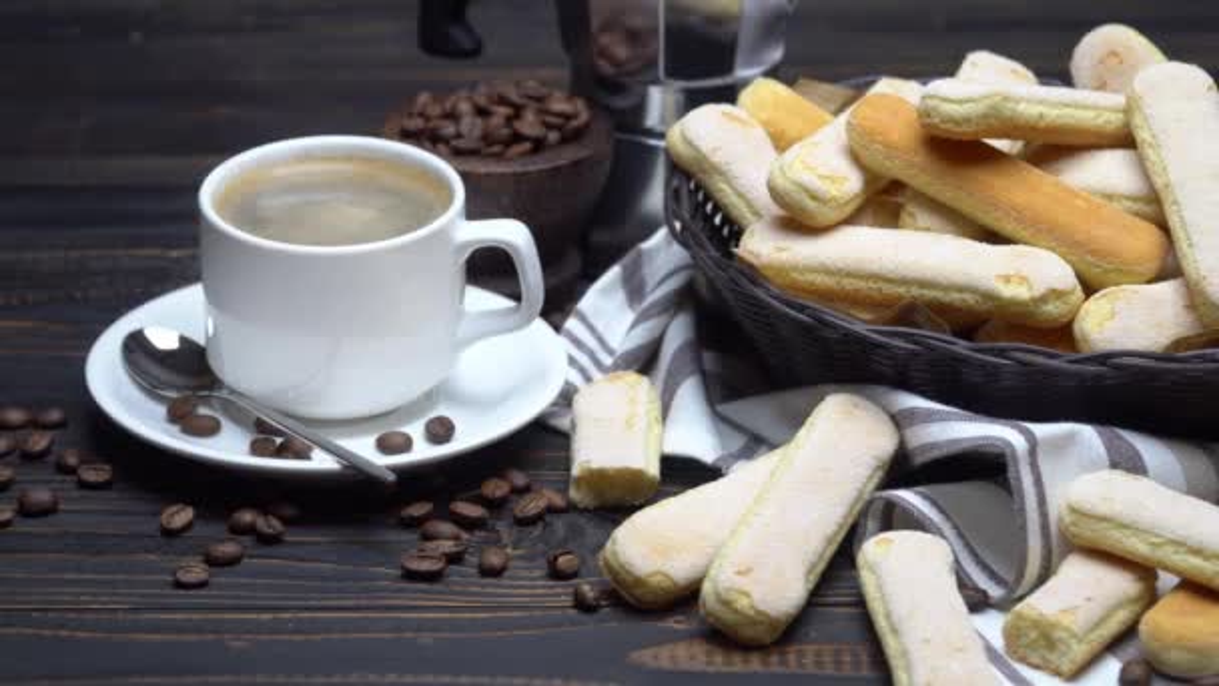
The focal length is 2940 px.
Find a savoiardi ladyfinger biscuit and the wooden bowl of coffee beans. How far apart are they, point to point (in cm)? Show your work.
Savoiardi ladyfinger biscuit: at (1005, 195), depth ≈ 89.0 cm
Wooden bowl of coffee beans: at (518, 167), depth ≈ 100.2 cm
Offset across the image ≈ 15.2 cm
Depth offset = 100.2 - 89.0 = 11.2 cm
Total distance = √(offset across the image² + depth offset²) = √(15.2² + 11.2²) = 18.9 cm
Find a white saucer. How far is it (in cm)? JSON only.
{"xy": [466, 394], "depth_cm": 93.8}
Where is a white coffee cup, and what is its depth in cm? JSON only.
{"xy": [351, 293], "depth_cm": 87.9}
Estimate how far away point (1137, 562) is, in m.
0.83
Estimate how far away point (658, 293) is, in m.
0.99
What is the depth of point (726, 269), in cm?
91.0
